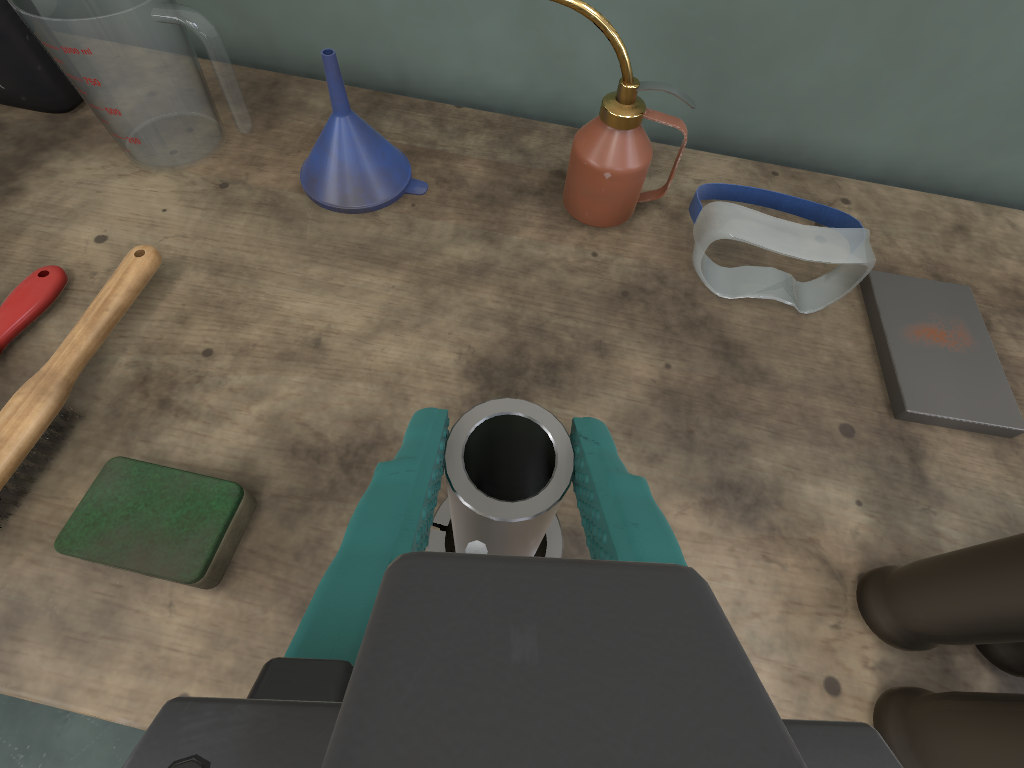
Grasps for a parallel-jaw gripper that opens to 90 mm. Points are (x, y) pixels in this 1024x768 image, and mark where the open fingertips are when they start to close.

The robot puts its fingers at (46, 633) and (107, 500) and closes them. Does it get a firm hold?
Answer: No

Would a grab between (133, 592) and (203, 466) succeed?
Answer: Yes

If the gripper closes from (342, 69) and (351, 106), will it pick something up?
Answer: Yes

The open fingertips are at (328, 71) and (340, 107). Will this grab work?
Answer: Yes

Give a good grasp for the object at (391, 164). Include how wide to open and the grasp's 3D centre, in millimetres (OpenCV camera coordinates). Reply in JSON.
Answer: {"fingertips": [[319, 92], [354, 88]], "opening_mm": 31, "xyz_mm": [-159, -266, 455]}

